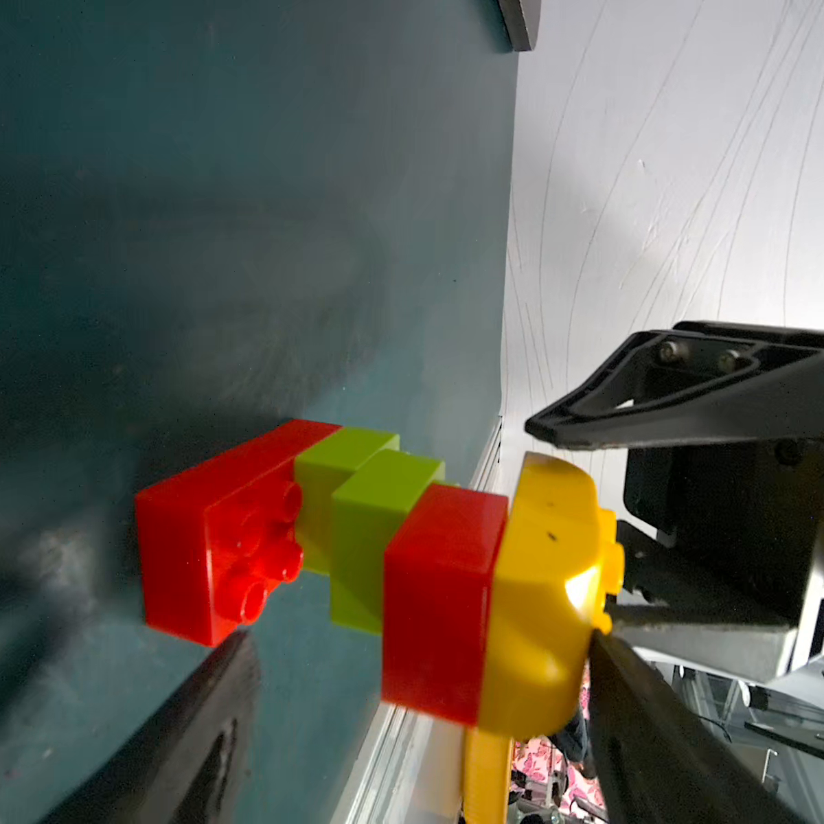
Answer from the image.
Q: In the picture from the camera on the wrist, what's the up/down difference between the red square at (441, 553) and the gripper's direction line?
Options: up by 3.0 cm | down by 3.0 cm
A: up by 3.0 cm
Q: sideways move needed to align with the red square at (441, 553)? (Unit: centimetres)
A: Right by 0.2 cm
